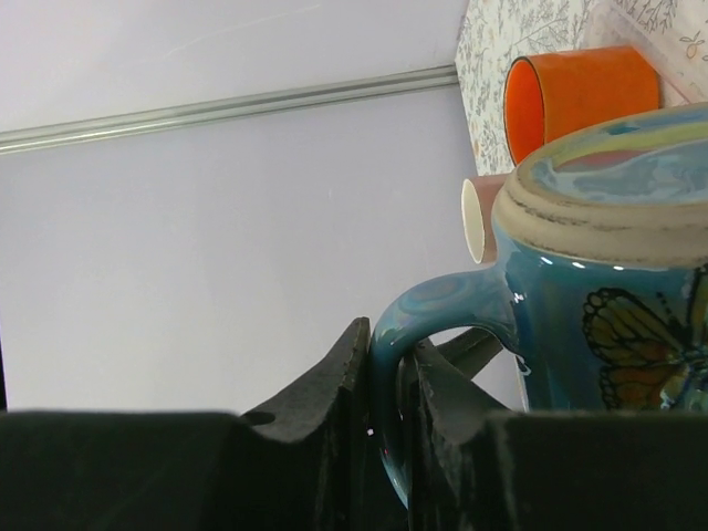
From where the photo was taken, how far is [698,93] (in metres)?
0.280

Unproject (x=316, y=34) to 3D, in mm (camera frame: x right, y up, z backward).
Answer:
(-58, 374, -783)

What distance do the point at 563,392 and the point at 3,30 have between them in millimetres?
879

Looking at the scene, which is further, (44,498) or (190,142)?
(190,142)

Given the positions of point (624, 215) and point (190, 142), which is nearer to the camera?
point (624, 215)

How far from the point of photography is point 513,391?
2.761 feet

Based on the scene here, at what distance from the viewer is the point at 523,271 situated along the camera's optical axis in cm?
10.9

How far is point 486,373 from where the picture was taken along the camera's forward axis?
2.782 ft

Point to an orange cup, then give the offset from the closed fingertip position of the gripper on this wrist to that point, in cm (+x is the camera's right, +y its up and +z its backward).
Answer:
(573, 94), offset (13.6, 13.4, -16.0)

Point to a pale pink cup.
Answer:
(479, 221)

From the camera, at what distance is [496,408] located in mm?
79

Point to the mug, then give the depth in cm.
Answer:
(689, 288), 8.7 cm

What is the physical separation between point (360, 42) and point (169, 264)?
534 millimetres

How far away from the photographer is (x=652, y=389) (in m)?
0.096

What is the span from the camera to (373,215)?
919mm

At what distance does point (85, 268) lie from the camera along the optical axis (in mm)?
942

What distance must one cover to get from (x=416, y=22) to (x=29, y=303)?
0.871 metres

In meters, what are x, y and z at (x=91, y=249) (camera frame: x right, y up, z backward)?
(-0.498, 0.030, -0.945)

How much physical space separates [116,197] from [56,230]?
12.9cm

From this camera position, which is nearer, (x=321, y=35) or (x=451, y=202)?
(x=321, y=35)
